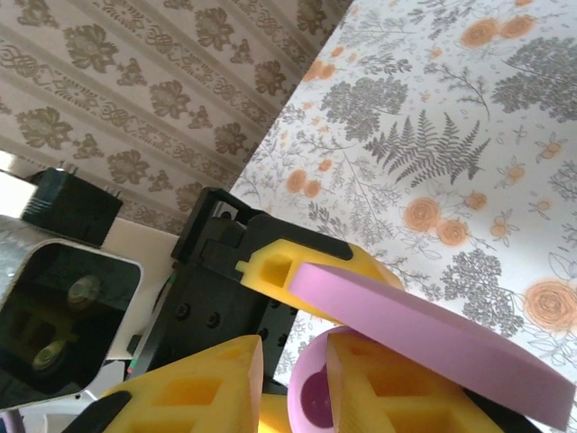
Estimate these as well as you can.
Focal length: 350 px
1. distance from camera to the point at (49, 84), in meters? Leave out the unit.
0.512
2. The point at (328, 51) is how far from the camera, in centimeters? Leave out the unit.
61.7
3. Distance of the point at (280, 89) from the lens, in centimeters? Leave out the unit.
71.0
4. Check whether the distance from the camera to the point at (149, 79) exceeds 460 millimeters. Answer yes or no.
Yes.
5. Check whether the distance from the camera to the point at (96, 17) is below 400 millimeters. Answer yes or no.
No.
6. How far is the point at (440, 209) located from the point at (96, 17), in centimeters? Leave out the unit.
54.1
